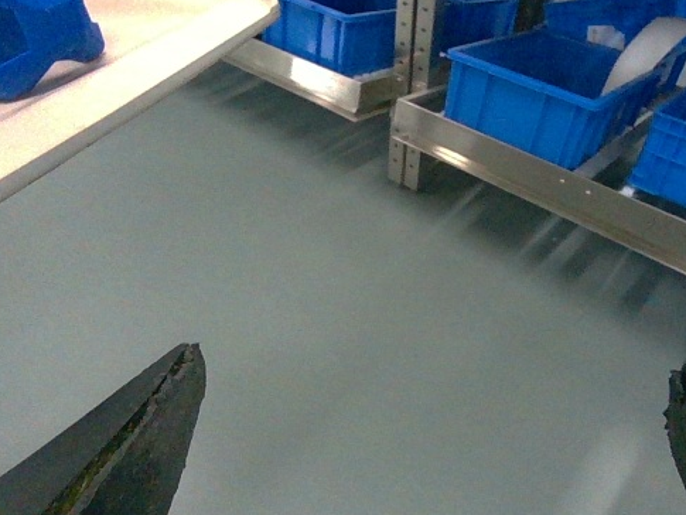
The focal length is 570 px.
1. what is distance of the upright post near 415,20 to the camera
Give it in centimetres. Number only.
138.2
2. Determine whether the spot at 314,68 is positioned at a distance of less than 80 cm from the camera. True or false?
False
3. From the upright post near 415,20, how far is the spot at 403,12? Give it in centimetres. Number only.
3.5
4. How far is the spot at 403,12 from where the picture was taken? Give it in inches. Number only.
54.5
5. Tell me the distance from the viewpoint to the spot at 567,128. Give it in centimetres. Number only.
110.8
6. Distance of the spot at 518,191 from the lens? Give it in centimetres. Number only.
120.4
